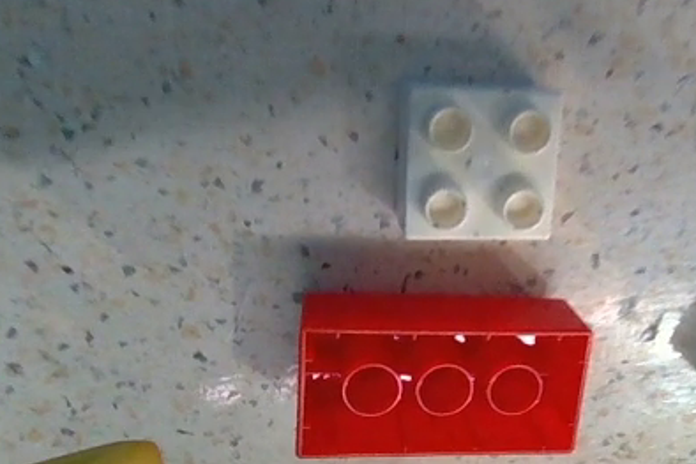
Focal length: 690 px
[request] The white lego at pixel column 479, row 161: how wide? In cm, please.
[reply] Approx. 3 centimetres.
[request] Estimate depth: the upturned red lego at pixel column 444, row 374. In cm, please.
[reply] Approx. 16 centimetres.
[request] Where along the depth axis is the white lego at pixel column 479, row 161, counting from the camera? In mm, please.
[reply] Approx. 140 millimetres.
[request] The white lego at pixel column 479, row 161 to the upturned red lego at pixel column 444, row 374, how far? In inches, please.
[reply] Approx. 2 inches.
